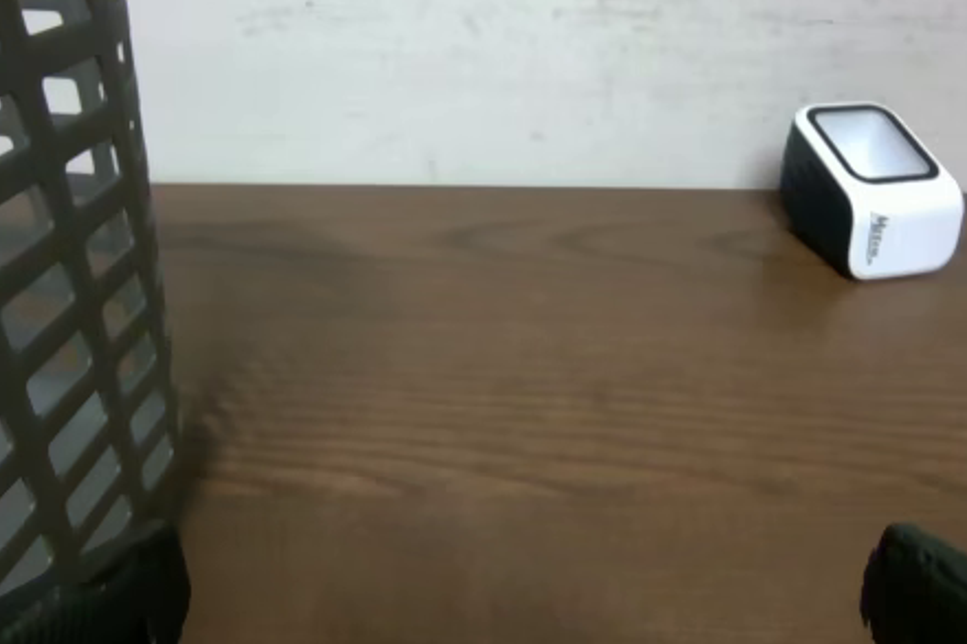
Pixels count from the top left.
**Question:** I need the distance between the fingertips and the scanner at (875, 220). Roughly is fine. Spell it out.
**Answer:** Forty-three centimetres

